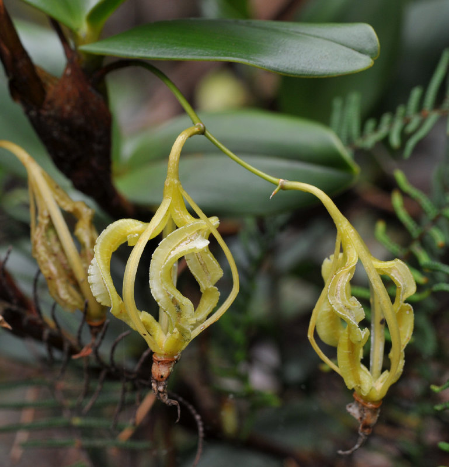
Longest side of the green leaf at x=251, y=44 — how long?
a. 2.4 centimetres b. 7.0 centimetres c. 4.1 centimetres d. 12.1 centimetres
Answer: b
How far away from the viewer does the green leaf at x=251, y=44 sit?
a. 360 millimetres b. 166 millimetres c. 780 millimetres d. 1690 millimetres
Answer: b
